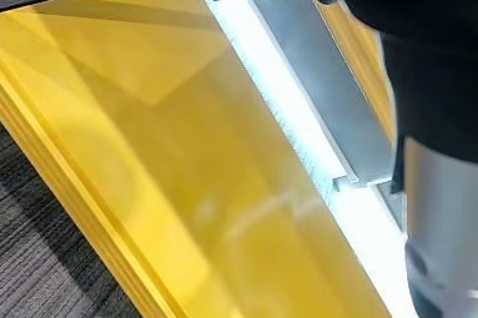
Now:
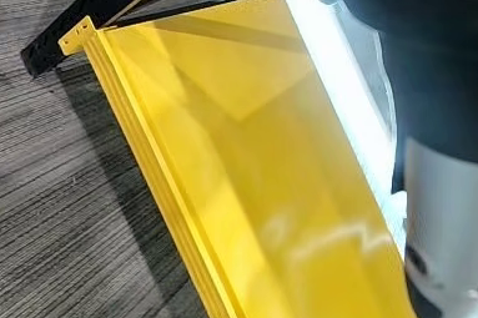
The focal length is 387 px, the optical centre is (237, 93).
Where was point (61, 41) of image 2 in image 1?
out of view
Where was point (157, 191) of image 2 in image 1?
[62, 195]
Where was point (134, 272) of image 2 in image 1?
[55, 286]
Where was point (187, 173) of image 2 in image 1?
[94, 170]
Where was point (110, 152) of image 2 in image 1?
[6, 162]
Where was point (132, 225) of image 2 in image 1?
[47, 236]
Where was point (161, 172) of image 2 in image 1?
[62, 174]
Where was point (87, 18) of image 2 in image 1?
out of view
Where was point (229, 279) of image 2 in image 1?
[155, 274]
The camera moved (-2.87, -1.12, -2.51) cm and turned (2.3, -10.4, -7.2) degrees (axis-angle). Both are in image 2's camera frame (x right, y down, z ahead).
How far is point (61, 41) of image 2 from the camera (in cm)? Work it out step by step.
In image 1: out of view, so can't triangulate
Estimated depth ~ 50.2 cm
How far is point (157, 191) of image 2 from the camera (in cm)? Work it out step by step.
In image 1: (62, 195)
Lens distortion: small
Corrected for the turn = (62, 195) rotated by (-2.3, 10.4, 7.2) degrees = (128, 187)
Disparity in x = 128 - 157 = -29 px
Pixels from centre = 128 - 237 = -109 px
Depth = (focal length * move right - pixels from centre * move ahead) / disparity = (387 * (-2.87) - (-109) * (-2.51)) / (-29) = (-1110.69 - 273.59) / (-29) = -1384.28 / (-29) = 47.7 cm
